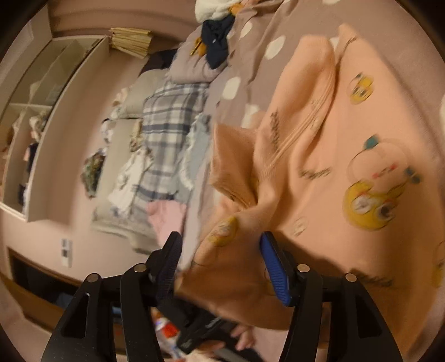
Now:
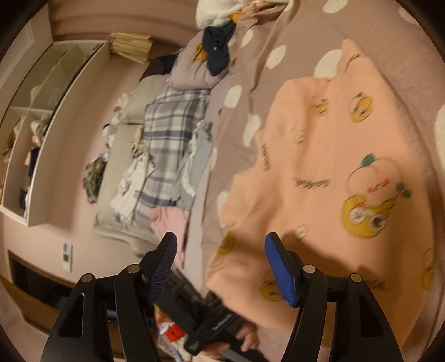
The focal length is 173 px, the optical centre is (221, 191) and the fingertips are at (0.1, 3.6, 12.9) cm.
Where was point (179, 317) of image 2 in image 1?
[172, 313]
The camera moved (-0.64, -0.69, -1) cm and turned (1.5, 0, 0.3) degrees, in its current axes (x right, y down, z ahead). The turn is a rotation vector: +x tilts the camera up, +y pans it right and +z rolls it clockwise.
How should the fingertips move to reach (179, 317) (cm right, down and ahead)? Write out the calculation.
Match in image 1: (172, 313)
Lens distortion: too large to triangulate
Depth ~ 14.8 cm
Right of the camera ~ -4.6 cm
Down from the camera ~ 13.9 cm
Offset = (right, down, depth) - fingertips = (-4.6, 13.9, 14.8) - (0.1, 3.6, 12.9) = (-4.7, 10.3, 1.9) cm
Would closing now pinch that exact spot? no
